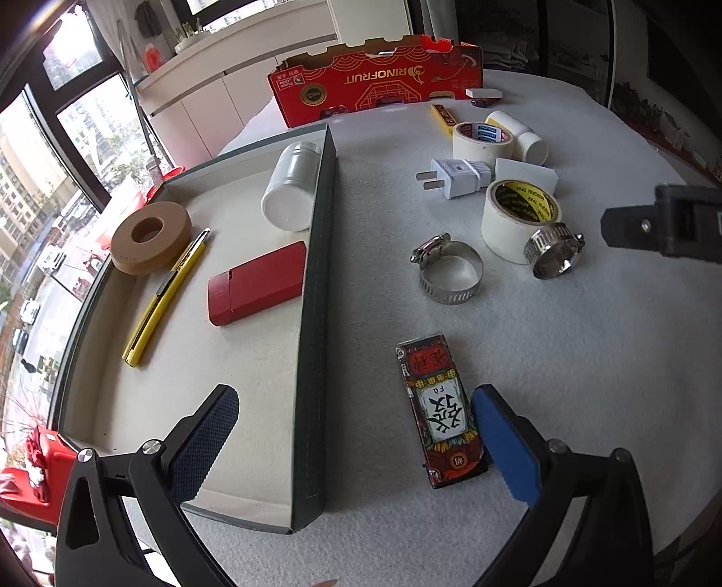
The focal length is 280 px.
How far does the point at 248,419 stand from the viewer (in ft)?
0.414

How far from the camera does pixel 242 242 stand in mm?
195

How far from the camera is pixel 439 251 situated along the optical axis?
150 millimetres

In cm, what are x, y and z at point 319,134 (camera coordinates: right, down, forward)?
(-3.3, -16.1, 22.1)

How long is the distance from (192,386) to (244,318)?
53mm

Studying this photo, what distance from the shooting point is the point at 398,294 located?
149mm

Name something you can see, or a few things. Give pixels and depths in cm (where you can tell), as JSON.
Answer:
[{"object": "white jar", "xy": [291, 190], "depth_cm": 16.0}, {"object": "green-walled tray", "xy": [318, 289]}, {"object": "red flat box", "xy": [257, 282], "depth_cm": 15.6}, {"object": "patterned card box", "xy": [440, 411], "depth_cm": 10.0}, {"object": "yellow utility knife", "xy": [167, 294], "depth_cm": 17.7}, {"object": "brown tape ring", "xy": [151, 237]}]

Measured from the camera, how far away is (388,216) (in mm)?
183

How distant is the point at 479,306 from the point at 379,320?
54mm

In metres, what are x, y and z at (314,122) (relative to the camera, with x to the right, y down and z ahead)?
(-0.055, -0.256, 0.317)

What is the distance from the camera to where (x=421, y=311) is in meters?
0.141

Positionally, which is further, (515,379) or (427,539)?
(515,379)

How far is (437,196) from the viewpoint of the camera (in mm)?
185

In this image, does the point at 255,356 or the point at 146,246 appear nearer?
the point at 255,356

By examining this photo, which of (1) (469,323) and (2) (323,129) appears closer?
(1) (469,323)

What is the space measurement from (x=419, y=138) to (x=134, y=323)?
318 mm

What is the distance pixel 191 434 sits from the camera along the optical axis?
0.233 feet

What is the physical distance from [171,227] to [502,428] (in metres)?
0.271
